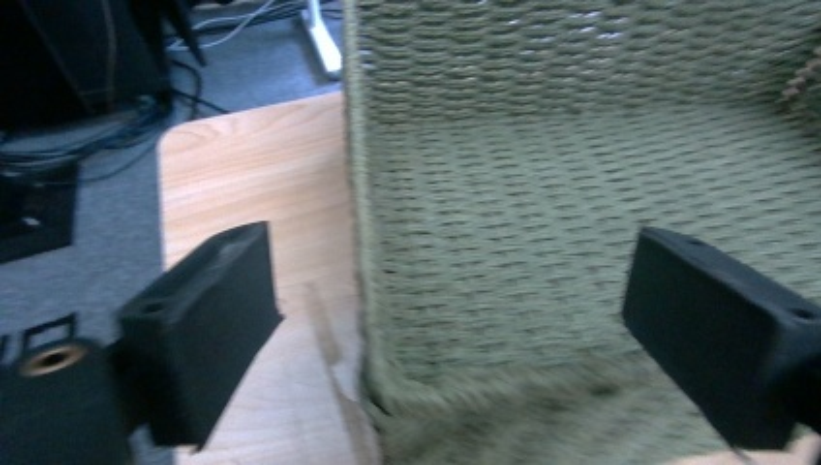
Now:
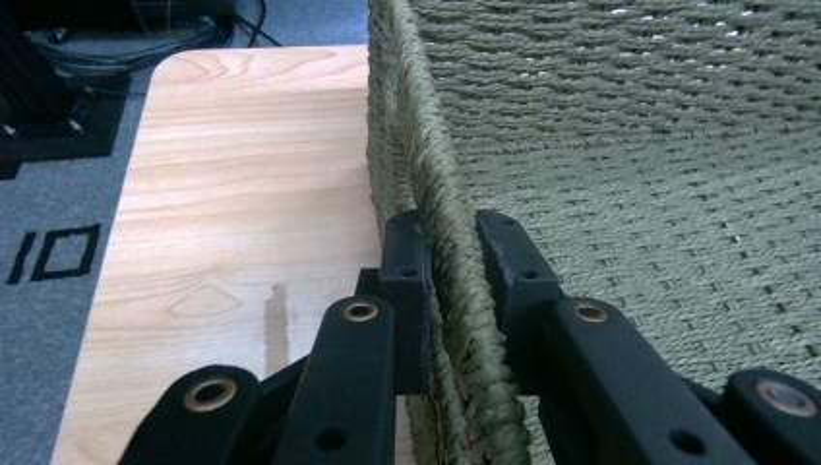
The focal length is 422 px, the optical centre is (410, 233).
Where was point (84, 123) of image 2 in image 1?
[40, 217]
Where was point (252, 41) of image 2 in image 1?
[194, 110]
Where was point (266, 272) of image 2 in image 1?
[297, 275]
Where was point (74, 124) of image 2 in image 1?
[29, 221]
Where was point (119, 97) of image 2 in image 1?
[69, 187]
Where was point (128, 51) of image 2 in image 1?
[72, 141]
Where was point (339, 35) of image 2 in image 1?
[276, 91]
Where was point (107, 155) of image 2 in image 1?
[68, 245]
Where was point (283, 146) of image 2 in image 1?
[284, 182]
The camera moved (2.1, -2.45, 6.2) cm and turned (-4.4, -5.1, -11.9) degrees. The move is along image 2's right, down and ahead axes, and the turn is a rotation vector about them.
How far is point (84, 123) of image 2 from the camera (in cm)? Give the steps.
Same point in image 1: (40, 217)
Lens distortion: small
Without the rotation = (40, 217) rotated by (4.4, 5.1, 11.9) degrees = (111, 119)
Disparity in x = 111 − 84 = 27 px
Pixels from centre = 111 − 410 = -299 px
Depth = (focal length × move right − pixels from centre × move ahead) ÷ disparity = (422 × 2.1 − (-299) × 6.2) ÷ 27 = (886.2 − (-1853.8)) ÷ 27 = 2740 ÷ 27 = 101.5 cm
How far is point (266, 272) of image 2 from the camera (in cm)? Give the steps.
Same point in image 1: (297, 275)
Lens distortion: small
Without the rotation = (297, 275) rotated by (4.4, 5.1, 11.9) degrees = (334, 222)
Disparity in x = 334 − 266 = 68 px
Pixels from centre = 334 − 410 = -76 px
Depth = (focal length × move right − pixels from centre × move ahead) ÷ disparity = (422 × 2.1 − (-76) × 6.2) ÷ 68 = (886.2 − (-471.2)) ÷ 68 = 1357.4 ÷ 68 = 20.0 cm
